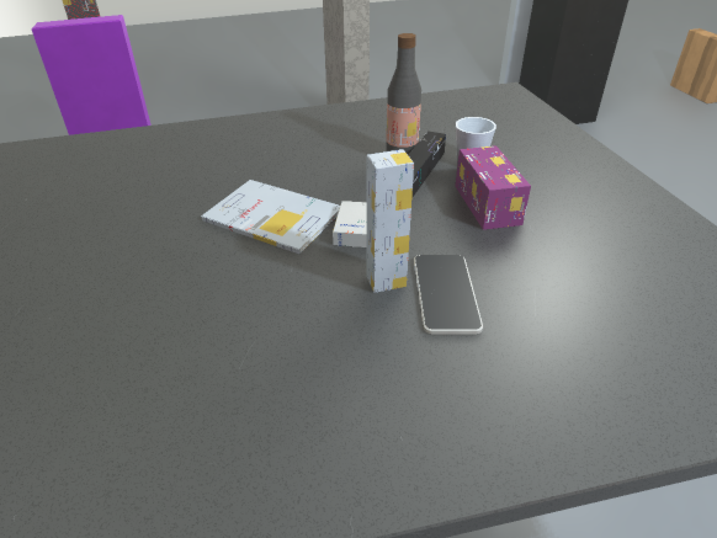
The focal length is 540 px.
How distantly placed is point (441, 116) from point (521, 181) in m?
0.418

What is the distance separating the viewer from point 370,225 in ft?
2.246

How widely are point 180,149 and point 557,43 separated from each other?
2.079 m

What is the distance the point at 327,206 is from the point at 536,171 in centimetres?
39.3

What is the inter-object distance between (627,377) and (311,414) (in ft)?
1.166

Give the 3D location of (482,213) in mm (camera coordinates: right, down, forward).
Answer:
(191, -87, 838)

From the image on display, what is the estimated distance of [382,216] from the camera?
65.5 centimetres

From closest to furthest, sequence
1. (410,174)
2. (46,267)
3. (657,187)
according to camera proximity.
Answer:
(410,174) → (46,267) → (657,187)

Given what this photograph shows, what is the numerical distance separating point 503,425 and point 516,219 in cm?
36.9

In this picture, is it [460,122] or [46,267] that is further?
[460,122]

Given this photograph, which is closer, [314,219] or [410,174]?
[410,174]

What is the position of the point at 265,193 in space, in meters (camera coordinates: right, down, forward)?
(-0.162, -0.131, 0.916)

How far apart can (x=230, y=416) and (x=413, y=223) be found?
1.399 ft

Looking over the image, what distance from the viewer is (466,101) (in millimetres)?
1236

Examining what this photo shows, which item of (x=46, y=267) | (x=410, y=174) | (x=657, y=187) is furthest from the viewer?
(x=657, y=187)

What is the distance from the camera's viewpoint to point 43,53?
1743 mm

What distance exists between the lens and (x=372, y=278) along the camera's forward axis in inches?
28.57

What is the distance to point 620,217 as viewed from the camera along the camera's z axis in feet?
2.849

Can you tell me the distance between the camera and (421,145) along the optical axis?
976 mm

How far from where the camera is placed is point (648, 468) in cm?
54.3

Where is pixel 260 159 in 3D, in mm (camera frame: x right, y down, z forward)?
(-193, -216, 1032)

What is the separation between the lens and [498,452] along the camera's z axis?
55.4 cm
